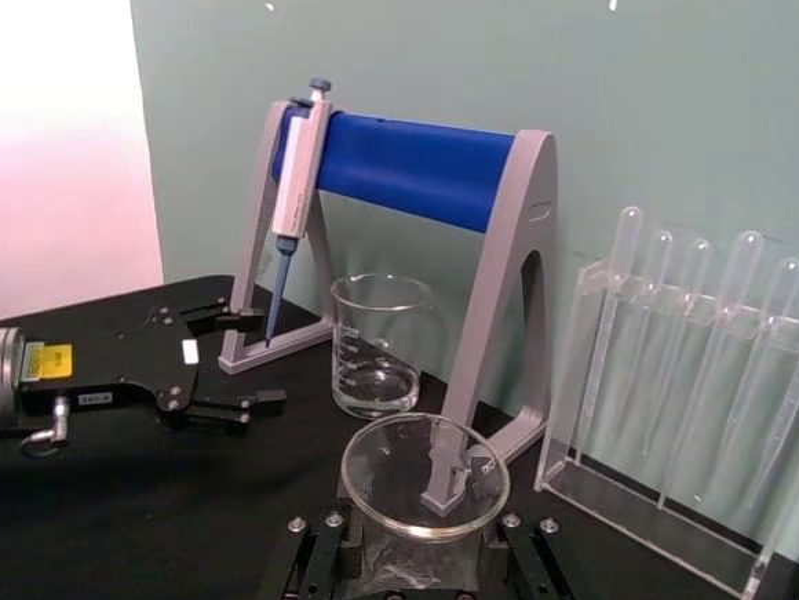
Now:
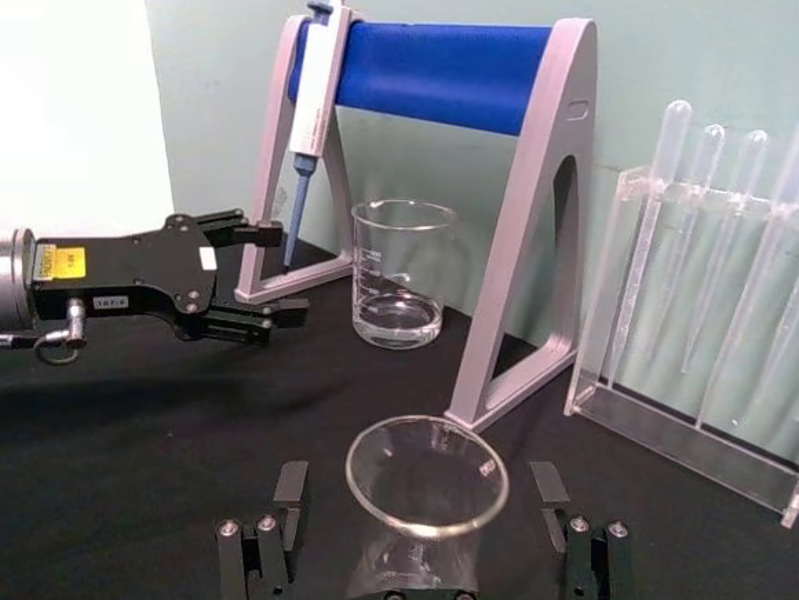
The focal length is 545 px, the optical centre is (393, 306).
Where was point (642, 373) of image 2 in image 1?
[608, 450]
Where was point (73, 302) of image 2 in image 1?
[59, 401]
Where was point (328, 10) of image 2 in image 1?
[309, 105]
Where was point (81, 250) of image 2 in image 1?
[69, 347]
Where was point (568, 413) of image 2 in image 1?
[538, 488]
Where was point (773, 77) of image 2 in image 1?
[716, 185]
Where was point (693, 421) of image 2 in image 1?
[657, 497]
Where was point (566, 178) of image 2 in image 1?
[532, 267]
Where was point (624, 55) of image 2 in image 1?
[585, 154]
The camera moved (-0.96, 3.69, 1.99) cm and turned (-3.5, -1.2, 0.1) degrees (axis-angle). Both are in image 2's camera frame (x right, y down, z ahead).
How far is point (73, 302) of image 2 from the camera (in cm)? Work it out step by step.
Match in image 1: (59, 401)
Lens distortion: small
With the camera's turn undone = (59, 401) rotated by (3.5, 1.2, -0.1) degrees = (77, 367)
Shift in y = 367 - 302 = 65 px
Pixels from centre = 367 - 306 = 61 px
Depth = (focal length · move down - pixels from centre · move ahead) / shift = (545 · 3.69 - 61 · 1.99) / 65 = (2011.05 - 121.39) / 65 = 1889.66 / 65 = 29.1 cm
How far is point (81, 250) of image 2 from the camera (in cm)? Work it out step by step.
Match in image 1: (69, 347)
Lens distortion: small
With the camera's turn undone = (69, 347) rotated by (3.5, 1.2, -0.1) degrees = (85, 314)
Shift in y = 314 - 250 = 64 px
Pixels from centre = 314 - 306 = 8 px
Depth = (focal length · move down - pixels from centre · move ahead) / shift = (545 · 3.69 - 8 · 1.99) / 64 = (2011.05 - 15.92) / 64 = 1995.13 / 64 = 31.2 cm
